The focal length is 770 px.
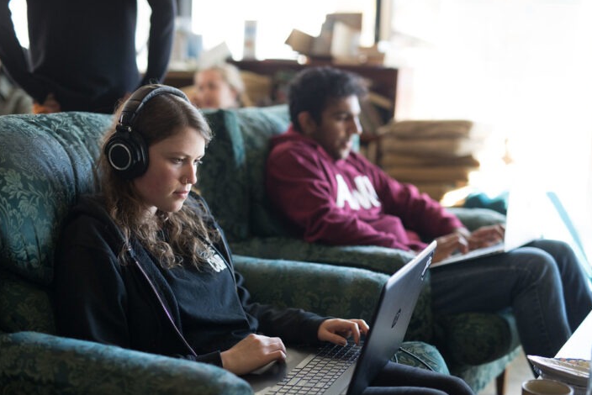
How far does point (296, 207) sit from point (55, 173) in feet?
3.08

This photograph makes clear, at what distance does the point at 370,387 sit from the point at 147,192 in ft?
1.82

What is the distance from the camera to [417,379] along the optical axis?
59.2 inches

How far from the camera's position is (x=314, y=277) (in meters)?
1.91

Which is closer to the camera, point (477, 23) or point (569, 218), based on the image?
point (569, 218)

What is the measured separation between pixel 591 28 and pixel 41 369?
3.28m

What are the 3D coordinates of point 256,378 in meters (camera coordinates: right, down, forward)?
(-0.07, 0.33, 1.42)

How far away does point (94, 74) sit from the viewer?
2.13 metres

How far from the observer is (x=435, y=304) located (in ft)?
7.18

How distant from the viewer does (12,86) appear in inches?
132

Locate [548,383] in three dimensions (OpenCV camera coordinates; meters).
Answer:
(0.36, 0.27, 1.11)

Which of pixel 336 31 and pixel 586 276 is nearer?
pixel 586 276

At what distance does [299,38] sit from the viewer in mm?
4255

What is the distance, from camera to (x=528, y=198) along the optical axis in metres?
2.20

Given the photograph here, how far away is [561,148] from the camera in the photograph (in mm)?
3766

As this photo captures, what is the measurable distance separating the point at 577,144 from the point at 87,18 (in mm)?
2545

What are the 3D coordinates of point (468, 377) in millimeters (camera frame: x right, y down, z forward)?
(480, 501, 2148)

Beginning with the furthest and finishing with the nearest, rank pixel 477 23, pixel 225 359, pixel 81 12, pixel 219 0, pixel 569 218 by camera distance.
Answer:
pixel 219 0 > pixel 477 23 > pixel 569 218 > pixel 81 12 > pixel 225 359

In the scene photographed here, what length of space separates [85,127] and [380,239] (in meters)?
1.00

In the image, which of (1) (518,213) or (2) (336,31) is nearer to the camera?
(1) (518,213)

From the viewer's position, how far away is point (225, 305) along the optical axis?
62.5 inches

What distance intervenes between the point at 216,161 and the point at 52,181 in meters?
0.85

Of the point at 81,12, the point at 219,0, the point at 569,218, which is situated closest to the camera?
the point at 81,12
